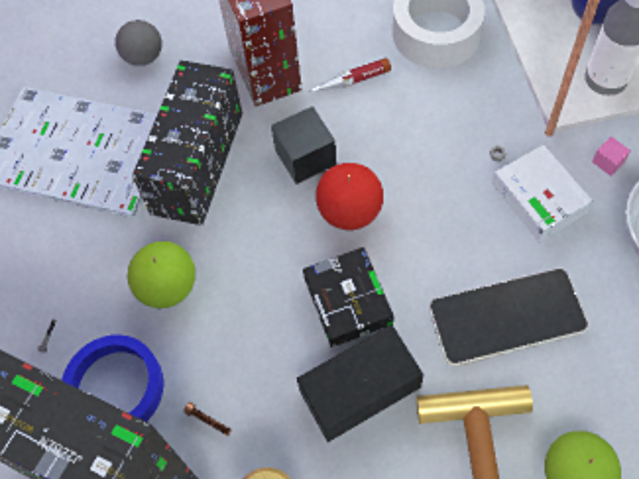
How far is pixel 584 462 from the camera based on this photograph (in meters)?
0.78

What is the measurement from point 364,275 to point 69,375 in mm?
312

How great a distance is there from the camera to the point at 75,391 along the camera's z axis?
58.8 cm

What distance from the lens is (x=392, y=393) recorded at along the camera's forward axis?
0.83m

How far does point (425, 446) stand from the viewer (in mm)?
855

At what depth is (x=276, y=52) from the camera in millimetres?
961

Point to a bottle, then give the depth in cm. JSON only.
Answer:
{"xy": [622, 40], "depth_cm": 91.7}

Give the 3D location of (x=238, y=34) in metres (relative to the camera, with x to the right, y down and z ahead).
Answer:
(-0.088, -0.226, 0.929)

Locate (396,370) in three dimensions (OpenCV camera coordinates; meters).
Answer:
(0.074, 0.125, 0.840)

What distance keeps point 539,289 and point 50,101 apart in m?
0.62

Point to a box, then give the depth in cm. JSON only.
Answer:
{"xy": [348, 297], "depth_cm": 89.6}

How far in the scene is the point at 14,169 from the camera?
39.49 inches

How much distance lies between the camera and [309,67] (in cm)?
106.1

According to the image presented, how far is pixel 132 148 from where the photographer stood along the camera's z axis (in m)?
1.01

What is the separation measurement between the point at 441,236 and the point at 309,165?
0.17 m
